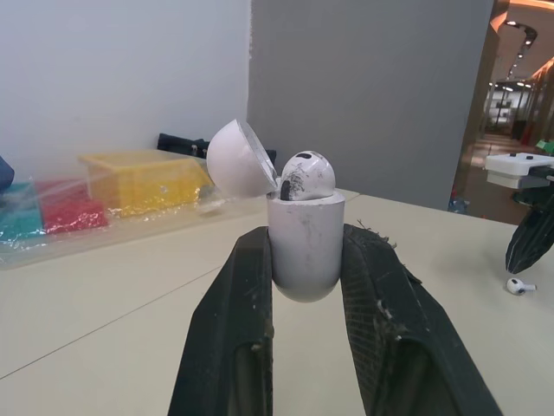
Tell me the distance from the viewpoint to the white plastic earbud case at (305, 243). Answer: 8.2 centimetres
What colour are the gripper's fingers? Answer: The gripper's fingers are black.
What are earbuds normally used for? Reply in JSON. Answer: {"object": "earbuds", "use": "listening to audio"}
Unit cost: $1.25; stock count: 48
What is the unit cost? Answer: $1.25 per unit
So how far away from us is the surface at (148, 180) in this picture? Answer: 52.3 centimetres
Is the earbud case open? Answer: Yes, the case's lid is open.
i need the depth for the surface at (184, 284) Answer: 33.5 centimetres
